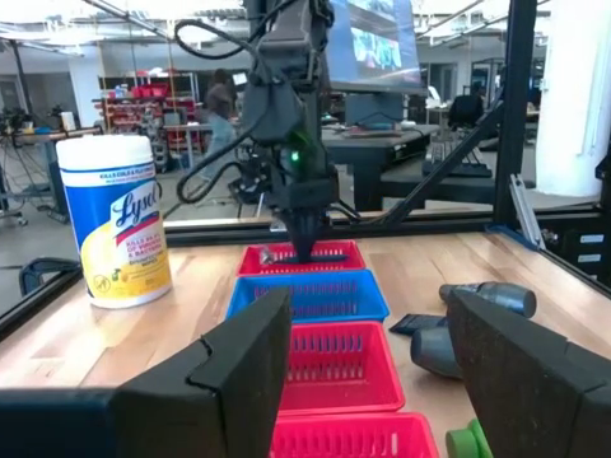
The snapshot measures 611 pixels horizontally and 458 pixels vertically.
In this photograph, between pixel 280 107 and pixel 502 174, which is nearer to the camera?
pixel 280 107

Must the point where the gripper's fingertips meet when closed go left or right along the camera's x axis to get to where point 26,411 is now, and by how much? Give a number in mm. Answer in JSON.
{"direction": "left", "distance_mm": 42}

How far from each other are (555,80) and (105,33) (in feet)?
15.684

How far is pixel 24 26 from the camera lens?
14.164ft

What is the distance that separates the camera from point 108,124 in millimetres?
4503

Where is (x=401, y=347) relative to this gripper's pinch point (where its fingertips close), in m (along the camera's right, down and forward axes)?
(0.082, 0.103, 0.311)

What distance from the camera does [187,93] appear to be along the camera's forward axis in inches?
180.45

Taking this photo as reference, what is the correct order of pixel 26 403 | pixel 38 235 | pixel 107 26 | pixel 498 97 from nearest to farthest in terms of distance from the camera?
pixel 26 403, pixel 498 97, pixel 38 235, pixel 107 26

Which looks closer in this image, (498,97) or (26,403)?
(26,403)

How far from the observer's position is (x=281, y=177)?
0.490m

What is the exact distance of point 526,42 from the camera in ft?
2.103

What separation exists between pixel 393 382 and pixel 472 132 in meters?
0.579

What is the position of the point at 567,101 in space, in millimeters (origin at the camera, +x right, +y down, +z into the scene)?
(502, -246, 755)

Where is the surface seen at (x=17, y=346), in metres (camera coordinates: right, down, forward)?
(-0.327, 0.134, 0.487)

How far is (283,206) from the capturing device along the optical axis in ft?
1.616

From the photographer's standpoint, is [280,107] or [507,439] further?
[280,107]

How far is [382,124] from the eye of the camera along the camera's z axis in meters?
1.472

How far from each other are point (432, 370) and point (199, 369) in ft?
1.129

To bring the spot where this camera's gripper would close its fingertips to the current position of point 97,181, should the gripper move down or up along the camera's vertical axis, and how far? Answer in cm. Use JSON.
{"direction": "up", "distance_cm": 7.6}

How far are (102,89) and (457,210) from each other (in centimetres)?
459.2

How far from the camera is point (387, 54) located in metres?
1.058

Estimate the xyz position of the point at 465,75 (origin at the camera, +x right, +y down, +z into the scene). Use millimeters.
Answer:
(1640, -1573, 4125)

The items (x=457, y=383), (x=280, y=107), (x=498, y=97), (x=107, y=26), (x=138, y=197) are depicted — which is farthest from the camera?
(x=107, y=26)

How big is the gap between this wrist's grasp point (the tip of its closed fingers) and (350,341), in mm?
283

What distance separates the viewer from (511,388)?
0.242 ft

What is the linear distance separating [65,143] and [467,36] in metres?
4.356

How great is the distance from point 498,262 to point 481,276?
0.066 m
